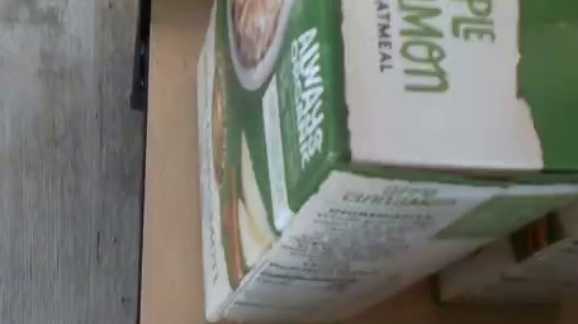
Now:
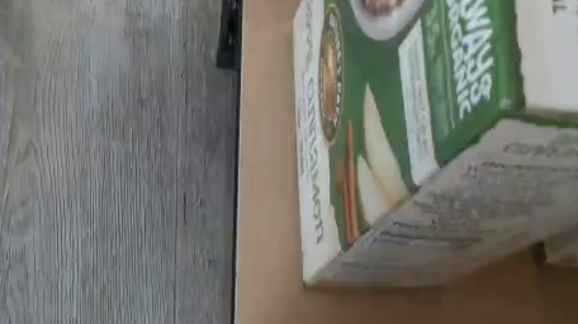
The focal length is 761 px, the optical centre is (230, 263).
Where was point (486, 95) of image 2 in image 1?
[318, 148]
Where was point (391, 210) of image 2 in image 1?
[263, 252]
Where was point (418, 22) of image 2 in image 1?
[274, 76]
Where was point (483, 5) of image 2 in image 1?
[316, 64]
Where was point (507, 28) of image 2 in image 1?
[336, 86]
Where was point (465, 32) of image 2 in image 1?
[304, 88]
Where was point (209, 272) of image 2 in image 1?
[122, 310]
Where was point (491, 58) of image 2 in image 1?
[322, 114]
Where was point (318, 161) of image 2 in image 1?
[213, 203]
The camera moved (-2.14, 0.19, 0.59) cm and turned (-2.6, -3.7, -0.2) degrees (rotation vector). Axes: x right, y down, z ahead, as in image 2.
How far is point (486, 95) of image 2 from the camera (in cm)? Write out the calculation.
In image 1: (318, 148)
Lens distortion: small
Without the rotation = (318, 148) rotated by (2.6, 3.7, 0.2) degrees = (370, 112)
Parallax in x = 370 - 486 = -116 px
Pixels from centre = 370 - 230 = 140 px
Depth = (focal length * move right - pixels from centre * move ahead) / parallax = (761 * (-2.14) - 140 * 0.59) / (-116) = (-1628.54 - 82.6) / (-116) = -1711.14 / (-116) = 14.8 cm
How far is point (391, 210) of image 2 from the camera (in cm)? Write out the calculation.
In image 1: (263, 252)
Lens distortion: small
Without the rotation = (263, 252) rotated by (2.6, 3.7, 0.2) degrees = (313, 217)
Parallax in x = 313 - 391 = -78 px
Pixels from centre = 313 - 230 = 83 px
Depth = (focal length * move right - pixels from centre * move ahead) / parallax = (761 * (-2.14) - 83 * 0.59) / (-78) = (-1628.54 - 48.97) / (-78) = -1677.51 / (-78) = 21.5 cm
